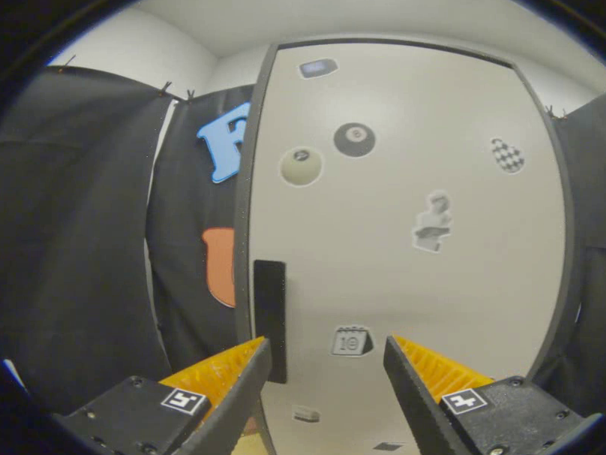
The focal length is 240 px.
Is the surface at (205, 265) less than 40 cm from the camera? Nope
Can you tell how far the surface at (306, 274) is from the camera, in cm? Around 24.6 cm
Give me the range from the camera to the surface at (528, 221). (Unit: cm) Around 18.3 cm
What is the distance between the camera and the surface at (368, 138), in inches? Around 9.3 in
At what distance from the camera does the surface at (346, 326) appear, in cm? Around 23.2 cm
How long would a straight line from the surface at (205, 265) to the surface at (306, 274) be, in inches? Around 32.0 in
